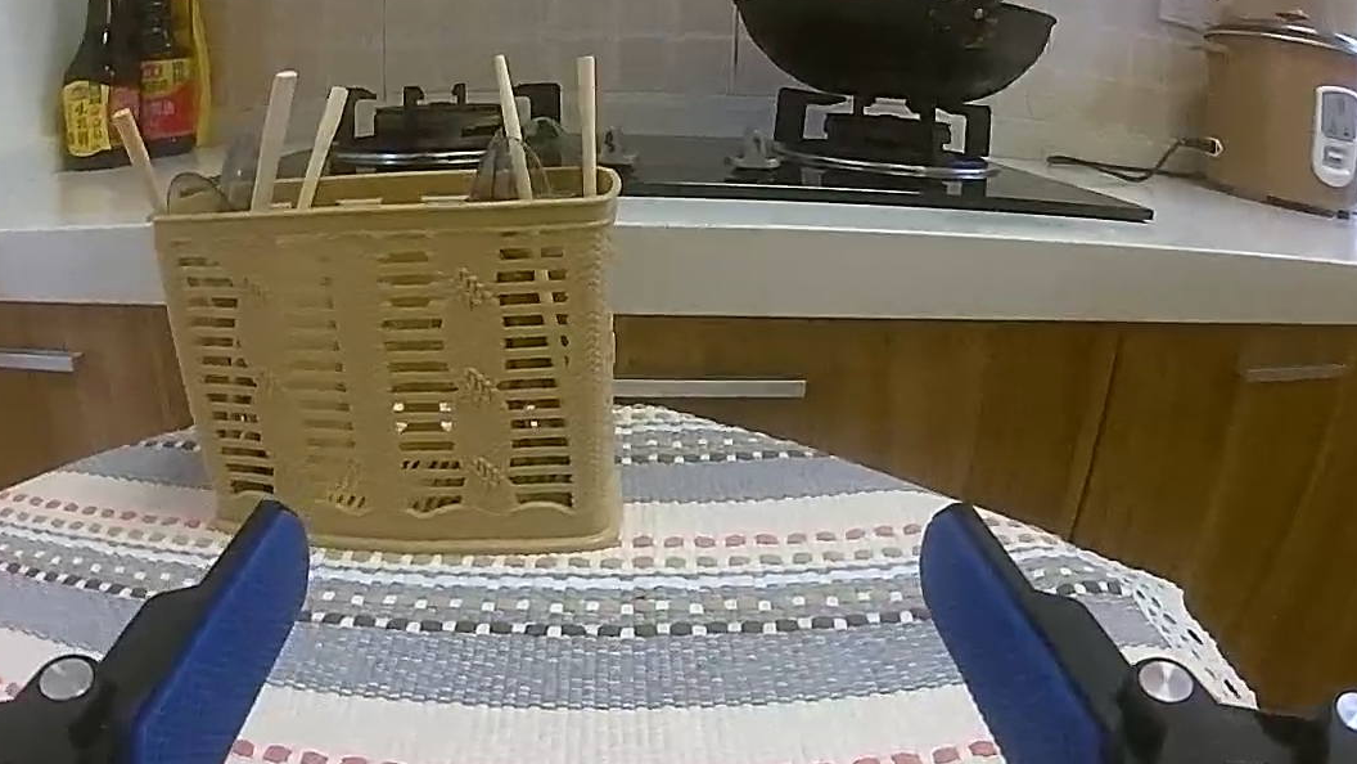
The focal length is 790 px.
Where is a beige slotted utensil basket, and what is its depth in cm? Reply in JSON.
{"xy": [399, 358], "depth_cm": 28.6}
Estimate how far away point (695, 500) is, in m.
0.352
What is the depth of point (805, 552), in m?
0.311
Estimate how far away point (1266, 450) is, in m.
0.484
